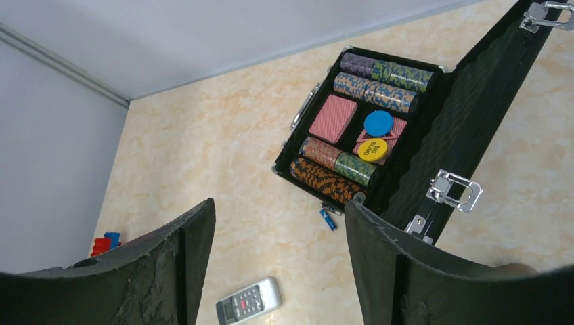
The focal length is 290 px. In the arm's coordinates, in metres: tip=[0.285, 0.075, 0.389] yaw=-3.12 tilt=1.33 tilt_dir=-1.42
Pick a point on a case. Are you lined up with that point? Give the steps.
Case: at (445, 162)
Going straight down, the gripper lands at: (390, 267)
Offset right in the image ≈ 0.091 m
Offset up in the image ≈ 0.068 m
Image right, in the arm's axes = (cos(yaw), sin(yaw)) = (cos(-3.12), sin(-3.12)) = (-1.000, -0.022)
Image up, in the arm's axes = (-sin(yaw), cos(yaw)) = (0.022, -1.000)
Move = offset right · image right + offset up · image up = 0.091 · (-1.000, -0.022) + 0.068 · (0.022, -1.000) = (-0.090, -0.070) m
New position = tip + move = (0.285, 0.075) + (-0.090, -0.070) = (0.195, 0.005) m
Distance to move = √((-0.090)² + (-0.070)²) = 0.114 m
Lined up (within 0.02 m)? 0.114 ≥ 0.02, so no
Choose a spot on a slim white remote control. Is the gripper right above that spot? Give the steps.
Slim white remote control: at (256, 299)
Going straight down, the gripper lands at: (390, 267)
Offset right in the image ≈ -0.235 m
Offset up in the image ≈ -0.047 m
Image right, in the arm's axes = (cos(yaw), sin(yaw)) = (cos(-3.12), sin(-3.12)) = (-1.000, -0.022)
Image up, in the arm's axes = (-sin(yaw), cos(yaw)) = (0.022, -1.000)
Move = offset right · image right + offset up · image up = -0.235 · (-1.000, -0.022) + (-0.047) · (0.022, -1.000) = (0.234, 0.052) m
New position = tip + move = (0.285, 0.075) + (0.234, 0.052) = (0.519, 0.127) m
Distance to move = √(0.234² + 0.052²) = 0.240 m
Lined up (within 0.02 m)? 0.240 ≥ 0.02, so no
